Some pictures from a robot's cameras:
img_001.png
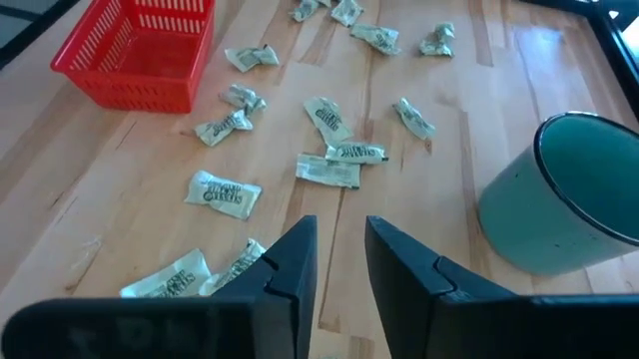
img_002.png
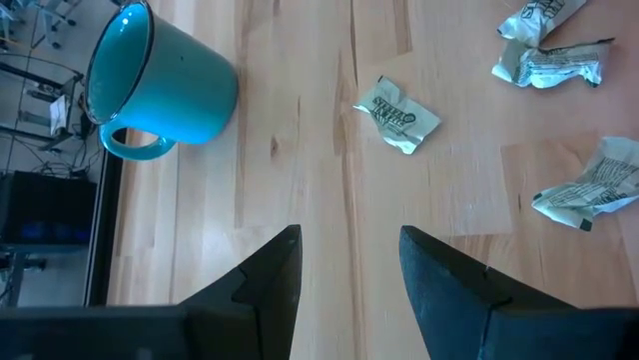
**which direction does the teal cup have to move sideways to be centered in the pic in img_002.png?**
right

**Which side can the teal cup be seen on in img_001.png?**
right

